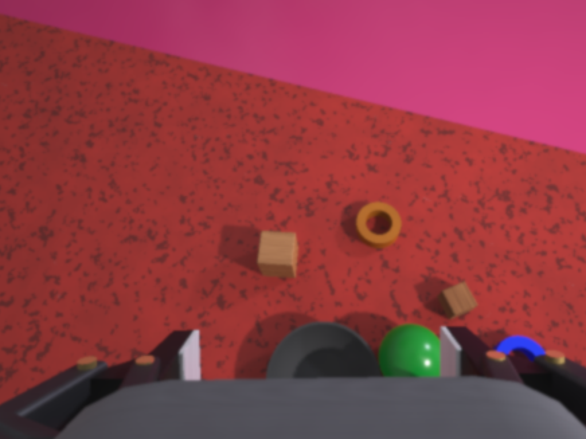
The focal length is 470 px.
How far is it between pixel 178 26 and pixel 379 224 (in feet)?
4.409

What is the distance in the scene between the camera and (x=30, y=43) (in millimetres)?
733

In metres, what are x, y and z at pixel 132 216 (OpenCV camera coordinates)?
(-0.202, -0.004, 0.603)

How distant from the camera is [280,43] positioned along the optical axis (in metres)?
1.548

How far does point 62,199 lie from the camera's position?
0.620m

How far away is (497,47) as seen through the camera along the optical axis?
1.476 meters

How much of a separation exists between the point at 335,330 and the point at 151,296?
0.719 feet

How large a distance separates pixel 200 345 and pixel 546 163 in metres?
0.480

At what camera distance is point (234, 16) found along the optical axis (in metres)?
1.611

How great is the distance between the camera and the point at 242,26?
159.0 cm

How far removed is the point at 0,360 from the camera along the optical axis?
1.795ft

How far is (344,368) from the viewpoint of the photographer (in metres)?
0.510

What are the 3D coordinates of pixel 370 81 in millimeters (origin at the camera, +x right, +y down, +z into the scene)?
(248, -442, 1460)
